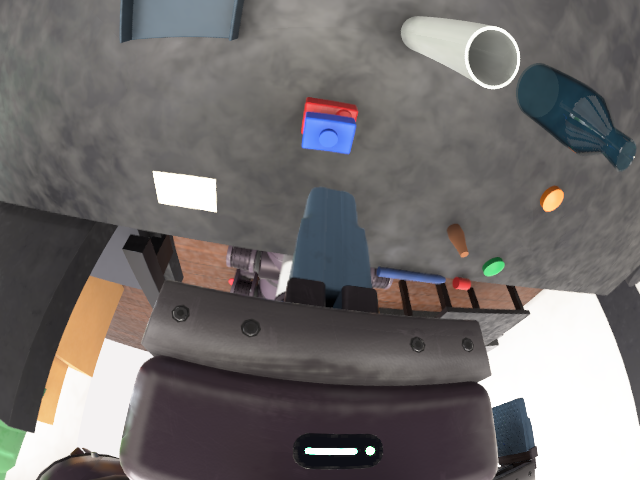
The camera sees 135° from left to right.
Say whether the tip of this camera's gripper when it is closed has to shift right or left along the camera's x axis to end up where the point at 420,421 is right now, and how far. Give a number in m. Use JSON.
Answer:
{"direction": "right", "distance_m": 0.021}

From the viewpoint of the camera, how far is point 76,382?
2219 millimetres

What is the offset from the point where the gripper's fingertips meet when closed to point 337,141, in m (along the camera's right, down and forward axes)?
(0.013, -0.076, 0.094)

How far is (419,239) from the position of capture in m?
0.386

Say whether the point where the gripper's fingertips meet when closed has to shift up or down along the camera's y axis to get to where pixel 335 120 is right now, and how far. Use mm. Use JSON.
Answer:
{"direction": "up", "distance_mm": 93}

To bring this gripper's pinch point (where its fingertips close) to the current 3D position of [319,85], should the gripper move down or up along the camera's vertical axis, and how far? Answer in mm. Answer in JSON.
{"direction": "up", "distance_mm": 138}

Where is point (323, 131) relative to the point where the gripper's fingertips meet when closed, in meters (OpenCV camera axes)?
(0.001, -0.083, 0.089)

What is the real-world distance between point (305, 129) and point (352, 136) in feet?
0.137

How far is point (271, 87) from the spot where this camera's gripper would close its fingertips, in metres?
0.178

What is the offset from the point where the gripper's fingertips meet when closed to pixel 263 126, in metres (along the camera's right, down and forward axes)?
(-0.061, -0.109, 0.132)

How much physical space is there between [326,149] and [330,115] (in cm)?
3.2

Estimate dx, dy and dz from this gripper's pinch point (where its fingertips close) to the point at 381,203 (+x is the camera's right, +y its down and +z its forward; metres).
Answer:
(0.076, -0.037, 0.207)

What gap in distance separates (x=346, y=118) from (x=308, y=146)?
4.3 cm

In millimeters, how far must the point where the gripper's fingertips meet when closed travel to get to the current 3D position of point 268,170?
197

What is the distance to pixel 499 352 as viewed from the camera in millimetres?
2312

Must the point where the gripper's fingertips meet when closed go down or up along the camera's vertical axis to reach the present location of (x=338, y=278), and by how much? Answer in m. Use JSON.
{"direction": "down", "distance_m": 0.022}

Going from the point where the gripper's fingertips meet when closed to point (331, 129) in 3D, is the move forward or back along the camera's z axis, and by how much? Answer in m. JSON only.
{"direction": "forward", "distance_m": 0.090}

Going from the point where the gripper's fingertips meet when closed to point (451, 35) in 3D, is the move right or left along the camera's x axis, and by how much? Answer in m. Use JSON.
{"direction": "right", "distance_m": 0.071}

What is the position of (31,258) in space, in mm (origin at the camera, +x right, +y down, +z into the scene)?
(-553, 35, 308)

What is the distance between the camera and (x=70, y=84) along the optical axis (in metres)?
0.191
